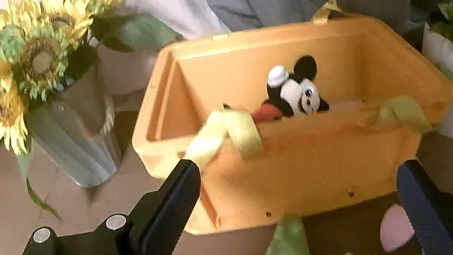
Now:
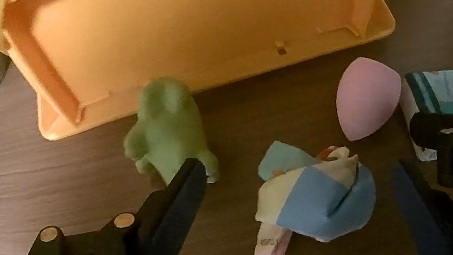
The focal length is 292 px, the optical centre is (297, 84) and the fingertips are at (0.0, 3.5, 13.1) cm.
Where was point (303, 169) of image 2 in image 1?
out of view
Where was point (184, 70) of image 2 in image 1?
[291, 204]
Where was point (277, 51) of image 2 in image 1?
[348, 194]
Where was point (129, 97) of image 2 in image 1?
[253, 216]
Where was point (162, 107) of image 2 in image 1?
[290, 233]
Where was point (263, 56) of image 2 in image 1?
[339, 198]
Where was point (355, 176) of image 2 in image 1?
out of view
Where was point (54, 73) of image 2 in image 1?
[207, 198]
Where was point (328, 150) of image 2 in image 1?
out of view
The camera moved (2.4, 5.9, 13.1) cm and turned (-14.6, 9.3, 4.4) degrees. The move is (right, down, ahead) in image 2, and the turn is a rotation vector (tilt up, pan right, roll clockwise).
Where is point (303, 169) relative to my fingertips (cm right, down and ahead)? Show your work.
In image 1: out of view, so can't triangulate
Depth ≈ 11.4 cm
Right of the camera = (x − centre x) × depth / focal length = (303 − 297) × 11.4 / 292 = 0.2 cm
Down from the camera = (y − centre y) × depth / focal length = (169 − 84) × 11.4 / 292 = 3.3 cm
Offset = (right, down, depth) − fingertips = (0.2, 3.3, 11.4) − (0.0, 3.5, 13.1) = (0.2, -0.2, -1.7) cm
If I closed now, would that point be between the fingertips? yes
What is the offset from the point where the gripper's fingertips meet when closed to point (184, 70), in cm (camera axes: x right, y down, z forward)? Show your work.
In image 1: (291, 204)
Lens distortion: too large to triangulate
Depth ≈ 17.7 cm
Right of the camera ≈ -7.3 cm
Down from the camera ≈ -0.9 cm
Offset = (right, down, depth) − fingertips = (-7.3, -0.9, 17.7) − (0.0, 3.5, 13.1) = (-7.3, -4.4, 4.6) cm
If I closed now, would that point be between the fingertips? no
